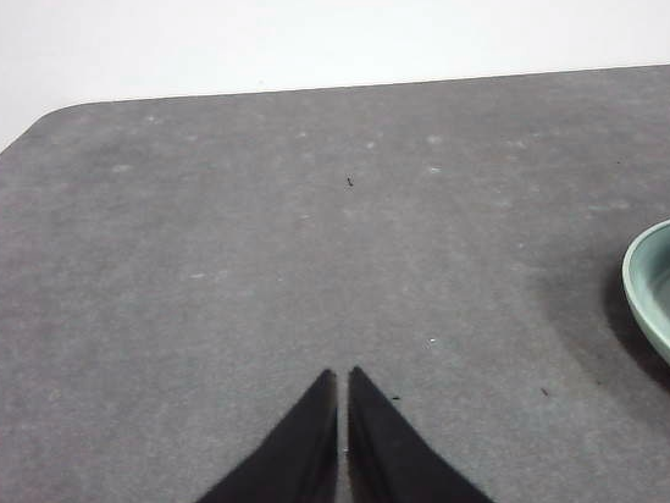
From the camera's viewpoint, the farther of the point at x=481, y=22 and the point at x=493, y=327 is the point at x=481, y=22.
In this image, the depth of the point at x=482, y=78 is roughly 0.702 metres.
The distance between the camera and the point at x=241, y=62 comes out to 0.668 metres.
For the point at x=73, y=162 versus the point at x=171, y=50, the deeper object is the point at x=171, y=50.
